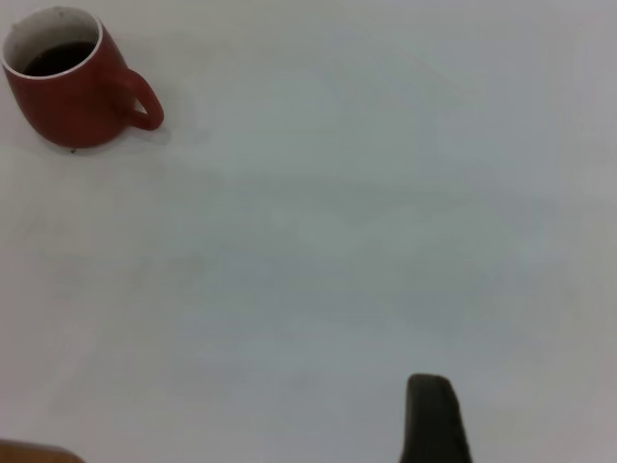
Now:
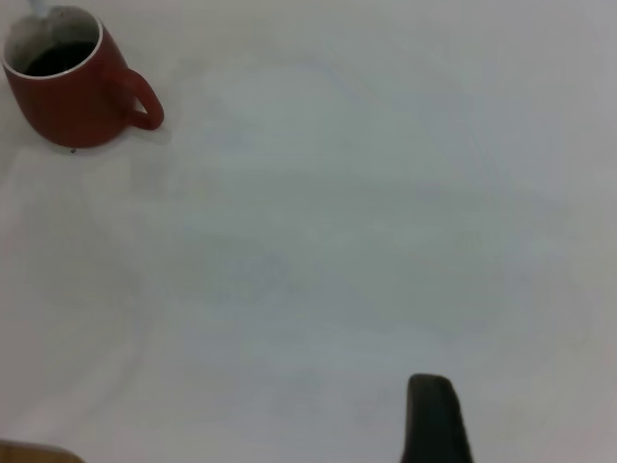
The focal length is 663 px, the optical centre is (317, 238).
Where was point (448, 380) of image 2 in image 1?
[447, 380]
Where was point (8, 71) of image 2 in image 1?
[7, 71]
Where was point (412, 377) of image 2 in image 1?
[411, 377]
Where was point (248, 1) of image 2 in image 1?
[248, 1]
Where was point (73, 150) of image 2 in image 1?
[73, 150]
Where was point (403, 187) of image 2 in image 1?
[402, 187]
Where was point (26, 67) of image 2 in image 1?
[26, 66]
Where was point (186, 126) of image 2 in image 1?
[185, 126]
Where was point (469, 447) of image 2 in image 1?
[467, 447]
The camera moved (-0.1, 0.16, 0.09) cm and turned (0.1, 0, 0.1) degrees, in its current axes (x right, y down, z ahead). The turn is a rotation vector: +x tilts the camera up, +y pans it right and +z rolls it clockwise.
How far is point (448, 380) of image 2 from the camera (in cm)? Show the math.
Match in image 1: (447, 380)
Lens distortion: small
Without the rotation = (447, 380) rotated by (-0.1, 0, -0.1) degrees = (447, 381)
Shift in x = 447 - 448 = -1 px, too small to triangulate
Depth ~ 47.2 cm
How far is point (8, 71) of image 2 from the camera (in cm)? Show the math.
Match in image 1: (7, 71)
Lens distortion: small
Without the rotation = (7, 71) rotated by (-0.1, 0, -0.1) degrees = (7, 73)
Shift in y = 73 - 71 = 2 px, too small to triangulate
Depth ~ 52.0 cm
